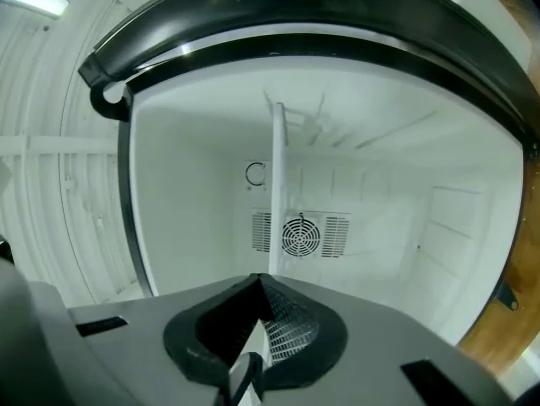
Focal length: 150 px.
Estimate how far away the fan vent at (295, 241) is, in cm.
30.7
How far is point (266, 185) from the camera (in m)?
0.286
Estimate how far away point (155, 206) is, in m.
0.139
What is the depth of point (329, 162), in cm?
26.3
